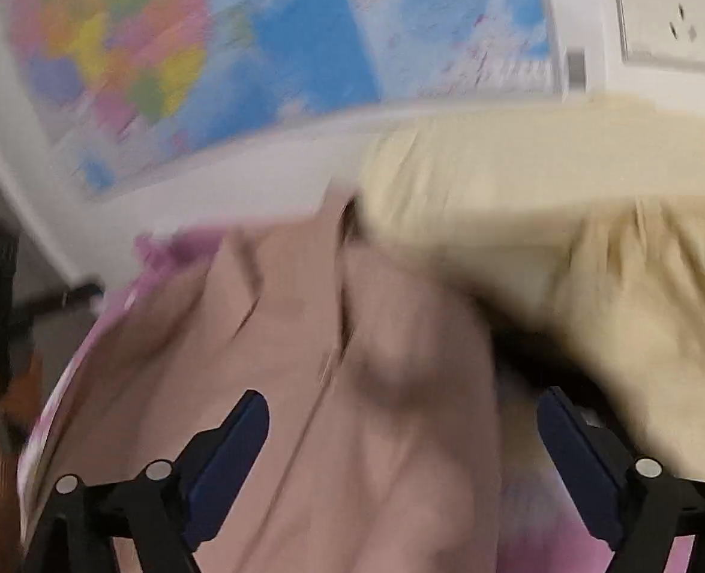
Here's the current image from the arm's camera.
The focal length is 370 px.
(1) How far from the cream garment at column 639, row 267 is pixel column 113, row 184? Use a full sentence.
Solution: The distance of pixel column 113, row 184 from the cream garment at column 639, row 267 is about 747 millimeters.
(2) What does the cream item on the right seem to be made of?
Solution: Soft fabric
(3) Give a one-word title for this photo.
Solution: Clothes
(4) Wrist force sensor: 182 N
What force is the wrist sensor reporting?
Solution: 182 N
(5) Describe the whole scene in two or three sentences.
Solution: A dusty pink-brown garment and a cream one fill most of a blurry view, with some brighter pink fabric behind and below them. Behind them is a pale wall with a colourful map on it and a white socket plate in the top right corner. Two dark gripper fingers reach in from the bottom of the frame.
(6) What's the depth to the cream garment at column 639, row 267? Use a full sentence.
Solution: The estimated depth of the cream garment at column 639, row 267 from the camera is 131 millimeters.
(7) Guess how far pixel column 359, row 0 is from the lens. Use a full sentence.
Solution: Pixel column 359, row 0 appears at a camera distance of 218 millimeters.
